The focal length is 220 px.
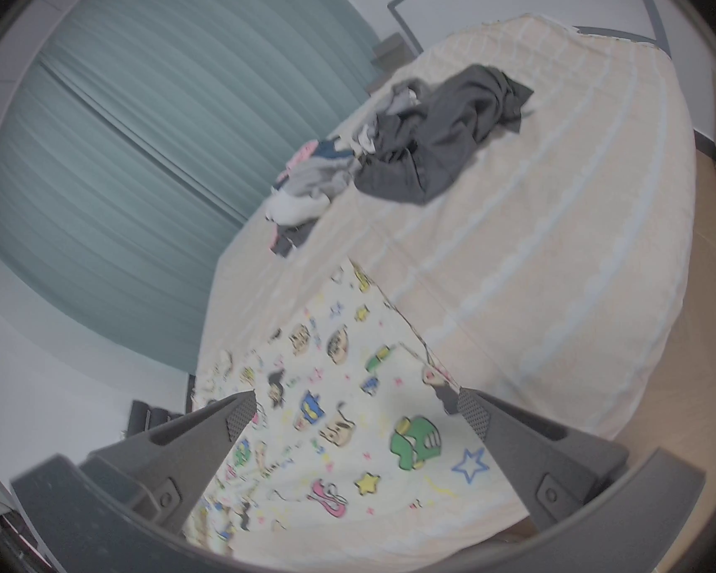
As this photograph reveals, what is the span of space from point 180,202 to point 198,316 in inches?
38.87

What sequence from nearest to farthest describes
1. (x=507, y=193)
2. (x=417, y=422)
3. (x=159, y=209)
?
(x=417, y=422)
(x=507, y=193)
(x=159, y=209)

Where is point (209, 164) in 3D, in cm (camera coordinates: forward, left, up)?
(109.2, 94.8, 78.6)

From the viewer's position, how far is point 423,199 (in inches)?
12.12

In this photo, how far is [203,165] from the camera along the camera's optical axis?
1.078m

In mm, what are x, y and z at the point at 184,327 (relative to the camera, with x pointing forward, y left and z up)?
(1594, 1555, -373)

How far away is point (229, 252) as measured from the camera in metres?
1.125

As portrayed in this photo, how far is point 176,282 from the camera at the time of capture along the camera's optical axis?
1376mm

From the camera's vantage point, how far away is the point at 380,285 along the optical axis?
28.7cm

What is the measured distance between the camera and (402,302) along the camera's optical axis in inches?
9.95

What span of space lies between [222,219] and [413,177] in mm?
1466

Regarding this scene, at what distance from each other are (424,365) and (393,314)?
0.073m

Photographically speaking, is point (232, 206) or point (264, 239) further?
point (232, 206)

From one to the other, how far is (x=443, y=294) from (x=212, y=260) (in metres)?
1.720

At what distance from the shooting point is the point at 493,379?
153 mm

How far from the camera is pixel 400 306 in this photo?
0.824ft

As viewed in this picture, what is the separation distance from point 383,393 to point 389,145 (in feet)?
1.481

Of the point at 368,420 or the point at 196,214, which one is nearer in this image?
the point at 368,420

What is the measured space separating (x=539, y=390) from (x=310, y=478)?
0.806 feet

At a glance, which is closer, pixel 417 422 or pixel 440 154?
pixel 417 422

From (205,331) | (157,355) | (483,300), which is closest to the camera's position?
(483,300)

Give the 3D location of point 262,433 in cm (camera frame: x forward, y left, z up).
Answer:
(26.8, 14.2, -22.1)

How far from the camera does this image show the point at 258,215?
1.081 m
